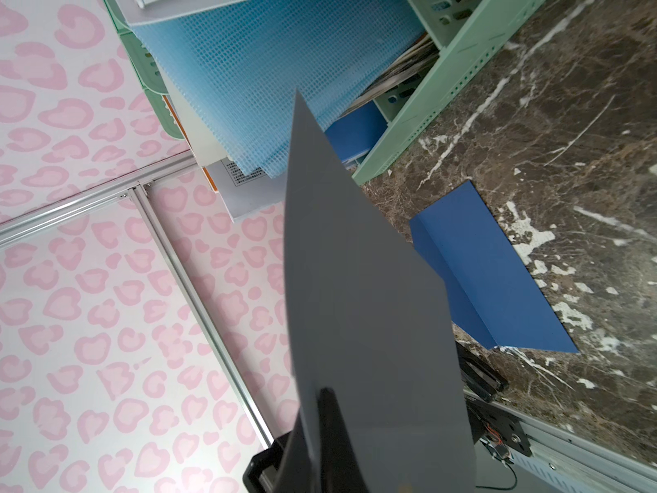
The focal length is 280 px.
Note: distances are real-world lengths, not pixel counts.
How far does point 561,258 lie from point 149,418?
842 mm

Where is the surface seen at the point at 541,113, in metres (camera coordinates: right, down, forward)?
(0.188, -0.110, 0.253)

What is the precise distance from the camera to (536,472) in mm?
480

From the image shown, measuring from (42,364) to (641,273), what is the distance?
0.99 metres

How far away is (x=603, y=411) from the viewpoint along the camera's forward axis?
1.103ft

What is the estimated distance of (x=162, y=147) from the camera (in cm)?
64.0

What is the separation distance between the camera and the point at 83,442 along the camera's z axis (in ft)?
1.95

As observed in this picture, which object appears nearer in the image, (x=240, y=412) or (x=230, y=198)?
(x=230, y=198)

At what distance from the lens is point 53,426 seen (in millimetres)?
578

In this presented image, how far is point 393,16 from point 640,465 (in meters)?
0.51

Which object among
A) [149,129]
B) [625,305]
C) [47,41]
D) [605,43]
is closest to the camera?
[605,43]

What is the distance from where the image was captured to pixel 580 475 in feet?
1.32

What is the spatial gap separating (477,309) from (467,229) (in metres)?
0.13

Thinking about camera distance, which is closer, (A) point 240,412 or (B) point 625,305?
(B) point 625,305

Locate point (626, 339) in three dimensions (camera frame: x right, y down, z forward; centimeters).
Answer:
(28.8, 8.4, 28.0)

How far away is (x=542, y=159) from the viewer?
0.27 metres

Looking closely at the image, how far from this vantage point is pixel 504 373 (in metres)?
0.44

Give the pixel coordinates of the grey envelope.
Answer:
[365, 299]
